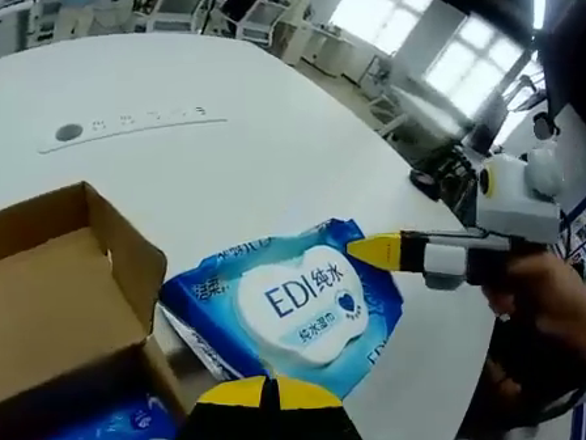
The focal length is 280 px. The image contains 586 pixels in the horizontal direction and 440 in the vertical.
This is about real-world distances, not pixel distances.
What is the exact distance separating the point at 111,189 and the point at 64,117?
0.19m

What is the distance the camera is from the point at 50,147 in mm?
237

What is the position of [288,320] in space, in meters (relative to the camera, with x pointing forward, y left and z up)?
(0.148, 0.002, -0.056)

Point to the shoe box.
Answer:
(11, 314)

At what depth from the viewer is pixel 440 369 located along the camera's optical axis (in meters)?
0.28

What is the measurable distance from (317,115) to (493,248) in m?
0.52

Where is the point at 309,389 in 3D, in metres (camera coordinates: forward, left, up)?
(0.085, -0.007, -0.060)

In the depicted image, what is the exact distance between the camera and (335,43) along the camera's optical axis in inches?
141.77

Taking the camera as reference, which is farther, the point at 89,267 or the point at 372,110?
the point at 372,110

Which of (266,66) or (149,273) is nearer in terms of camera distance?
(149,273)

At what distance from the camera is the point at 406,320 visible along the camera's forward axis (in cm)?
30.5

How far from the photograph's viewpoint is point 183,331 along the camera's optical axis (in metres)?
0.19

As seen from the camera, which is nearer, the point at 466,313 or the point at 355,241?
the point at 355,241

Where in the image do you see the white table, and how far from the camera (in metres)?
(233, 144), 0.383 metres

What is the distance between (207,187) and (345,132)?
407mm

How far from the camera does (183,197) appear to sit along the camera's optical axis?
280 mm

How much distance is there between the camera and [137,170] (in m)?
0.28

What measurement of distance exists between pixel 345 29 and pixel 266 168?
456.9 centimetres

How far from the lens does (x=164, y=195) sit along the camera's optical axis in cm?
26.9

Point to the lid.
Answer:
[24, 256]
